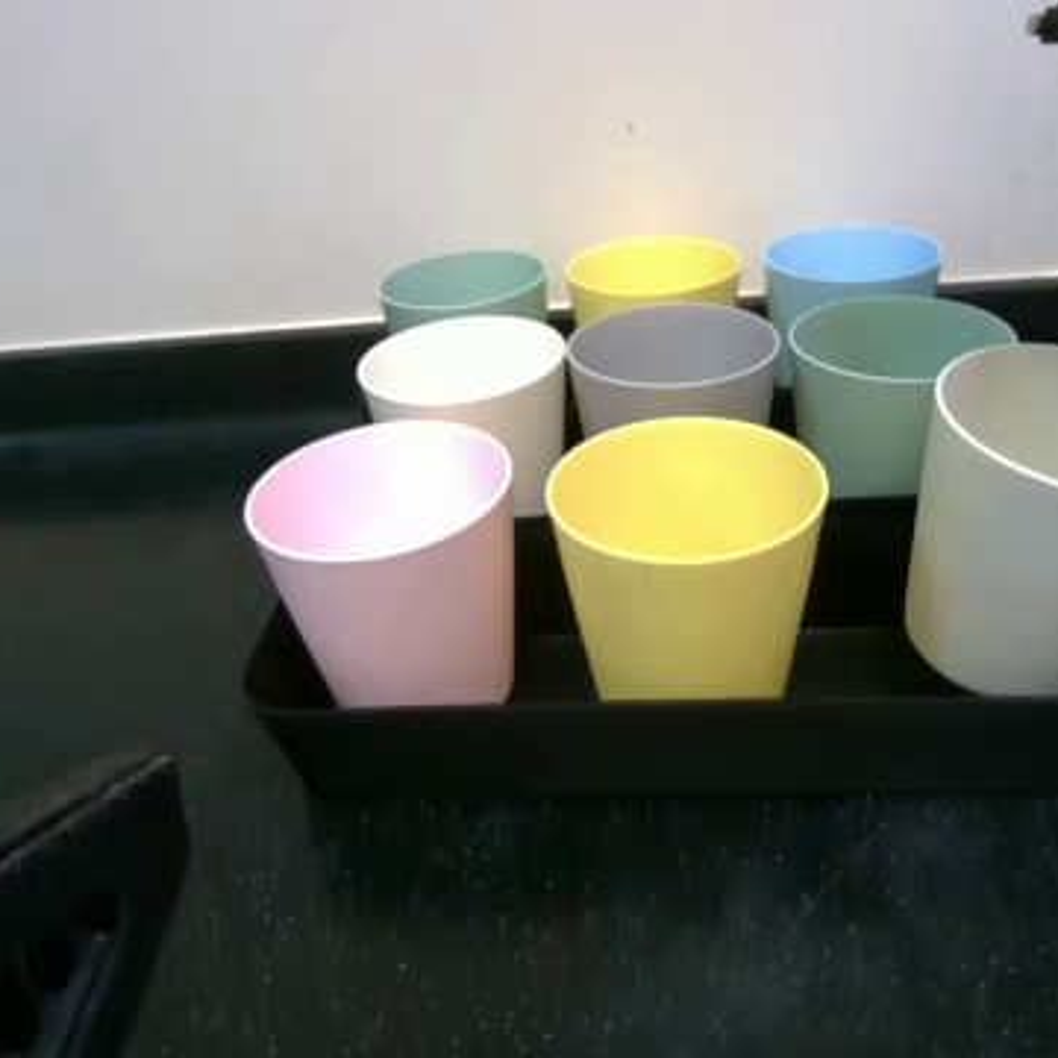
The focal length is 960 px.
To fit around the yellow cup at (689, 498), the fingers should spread 68mm.
